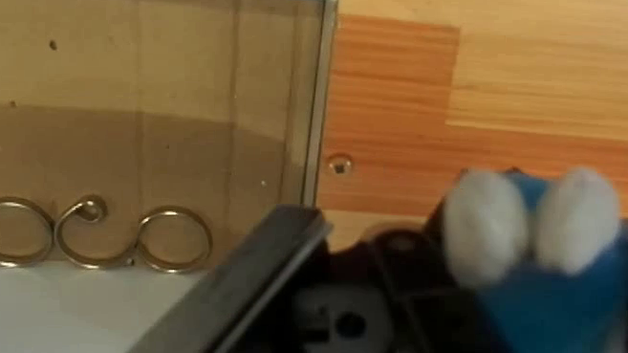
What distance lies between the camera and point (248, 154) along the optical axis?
0.31 meters

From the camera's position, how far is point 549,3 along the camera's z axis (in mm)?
195

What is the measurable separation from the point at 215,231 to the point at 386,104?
0.15 meters

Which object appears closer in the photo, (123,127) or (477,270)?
(477,270)

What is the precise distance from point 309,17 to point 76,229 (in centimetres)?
14.6

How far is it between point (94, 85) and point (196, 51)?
0.148 feet

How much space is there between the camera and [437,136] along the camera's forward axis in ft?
0.69

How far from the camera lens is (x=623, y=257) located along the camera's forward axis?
0.407 feet

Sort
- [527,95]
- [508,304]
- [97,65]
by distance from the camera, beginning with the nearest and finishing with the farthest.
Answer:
[508,304], [527,95], [97,65]

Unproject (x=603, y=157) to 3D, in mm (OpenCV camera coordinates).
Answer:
(91, -6, 214)

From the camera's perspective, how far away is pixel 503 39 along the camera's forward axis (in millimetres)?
200

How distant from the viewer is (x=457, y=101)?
0.21 meters

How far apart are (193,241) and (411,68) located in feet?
0.55

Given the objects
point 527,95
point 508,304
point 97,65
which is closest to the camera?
point 508,304

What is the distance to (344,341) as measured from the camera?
4.67 inches

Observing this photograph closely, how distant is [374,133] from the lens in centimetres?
21.1

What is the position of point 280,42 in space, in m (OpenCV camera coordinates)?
(-0.013, -0.055, 0.286)

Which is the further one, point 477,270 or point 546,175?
point 546,175

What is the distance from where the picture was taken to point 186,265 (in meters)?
0.34

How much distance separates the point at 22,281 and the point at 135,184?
0.214 feet

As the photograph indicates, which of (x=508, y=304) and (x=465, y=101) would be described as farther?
(x=465, y=101)

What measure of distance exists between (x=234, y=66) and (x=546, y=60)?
136 mm

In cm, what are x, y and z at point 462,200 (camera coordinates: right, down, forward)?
(2.9, 0.5, 13.3)
